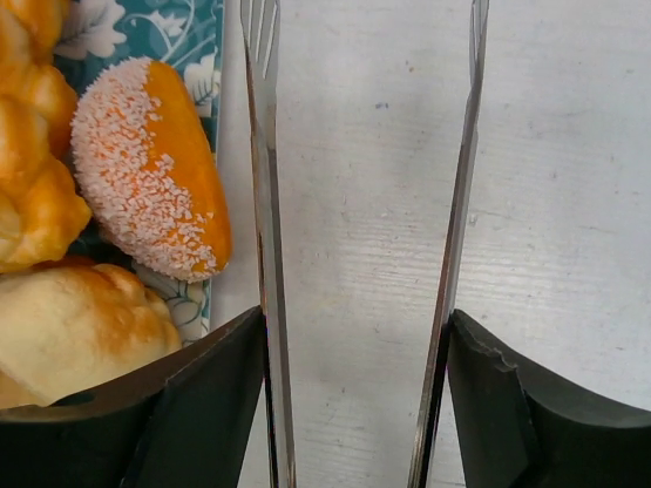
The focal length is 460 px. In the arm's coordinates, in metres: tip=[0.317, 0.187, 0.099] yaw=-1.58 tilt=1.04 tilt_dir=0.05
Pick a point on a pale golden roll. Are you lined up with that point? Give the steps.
Pale golden roll: pixel (82, 326)
Spot straight below the gripper: (377, 327)
Error right in the image ≈ -0.102 m
Error up in the image ≈ -0.003 m
Image right, in the arm's axes = (cos(yaw), sin(yaw)) = (cos(-1.58), sin(-1.58)) = (-0.009, -1.000)
Image up, in the arm's axes = (-sin(yaw), cos(yaw)) = (1.000, -0.009)
Move = error right × image right + error up × image up = -0.102 × (-0.009, -1.000) + (-0.003) × (1.000, -0.009) = (-0.002, 0.102) m
Goal = tip + move = (0.317, 0.187) + (-0.002, 0.102) = (0.315, 0.289) m
Length of the move = √((-0.002)² + 0.102²) = 0.102 m
Lined up (within 0.02 m)? 0.102 ≥ 0.02, so no
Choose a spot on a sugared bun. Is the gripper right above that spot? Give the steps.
Sugared bun: pixel (147, 175)
Spot straight below the gripper: (377, 327)
Error right in the image ≈ -0.086 m
Error up in the image ≈ 0.056 m
Image right, in the arm's axes = (cos(yaw), sin(yaw)) = (cos(-1.58), sin(-1.58)) = (-0.009, -1.000)
Image up, in the arm's axes = (-sin(yaw), cos(yaw)) = (1.000, -0.009)
Move = error right × image right + error up × image up = -0.086 × (-0.009, -1.000) + 0.056 × (1.000, -0.009) = (0.057, 0.085) m
Goal = tip + move = (0.317, 0.187) + (0.057, 0.085) = (0.374, 0.272) m
Length of the move = √(0.057² + 0.085²) = 0.102 m
Lined up (within 0.02 m)? 0.102 ≥ 0.02, so no
